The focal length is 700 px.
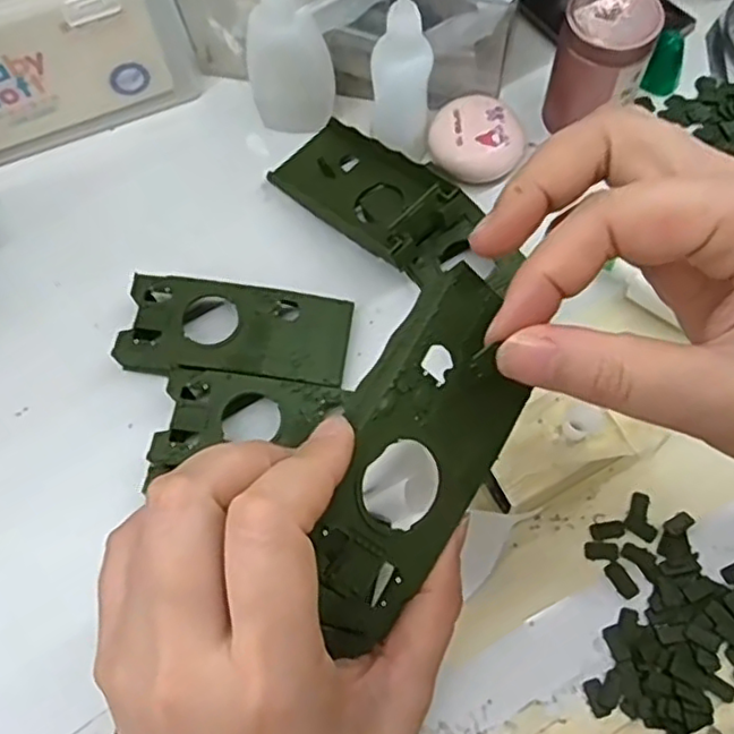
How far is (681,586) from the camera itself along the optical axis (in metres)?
0.285

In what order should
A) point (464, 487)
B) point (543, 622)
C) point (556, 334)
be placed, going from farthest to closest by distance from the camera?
point (543, 622) > point (464, 487) > point (556, 334)

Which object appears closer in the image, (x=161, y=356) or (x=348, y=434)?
(x=348, y=434)

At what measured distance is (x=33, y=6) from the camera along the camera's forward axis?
0.344 m

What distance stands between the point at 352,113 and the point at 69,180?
159mm

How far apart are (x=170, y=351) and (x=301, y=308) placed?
0.064 meters

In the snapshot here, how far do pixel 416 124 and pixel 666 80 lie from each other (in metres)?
0.148

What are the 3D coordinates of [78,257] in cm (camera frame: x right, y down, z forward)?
(-14.9, -5.5, 37.6)

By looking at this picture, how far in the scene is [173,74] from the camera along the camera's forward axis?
1.336ft

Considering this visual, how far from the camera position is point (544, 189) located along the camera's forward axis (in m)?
0.193

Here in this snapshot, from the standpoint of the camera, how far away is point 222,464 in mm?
174

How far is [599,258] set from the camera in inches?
7.01

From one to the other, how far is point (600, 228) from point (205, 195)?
10.41 inches

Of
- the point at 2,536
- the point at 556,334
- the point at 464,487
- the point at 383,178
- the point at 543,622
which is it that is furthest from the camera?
the point at 383,178

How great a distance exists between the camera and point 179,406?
12.41 inches

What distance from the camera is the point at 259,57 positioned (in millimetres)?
363

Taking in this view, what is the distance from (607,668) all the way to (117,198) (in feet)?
1.097

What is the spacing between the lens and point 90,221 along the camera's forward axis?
385 millimetres

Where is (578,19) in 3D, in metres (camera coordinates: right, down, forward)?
(0.100, -0.161, 0.340)

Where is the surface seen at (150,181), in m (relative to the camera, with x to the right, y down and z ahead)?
(-0.117, -0.099, 0.393)

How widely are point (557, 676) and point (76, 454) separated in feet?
0.769

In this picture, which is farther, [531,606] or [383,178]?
[383,178]

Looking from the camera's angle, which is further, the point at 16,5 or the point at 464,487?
the point at 16,5
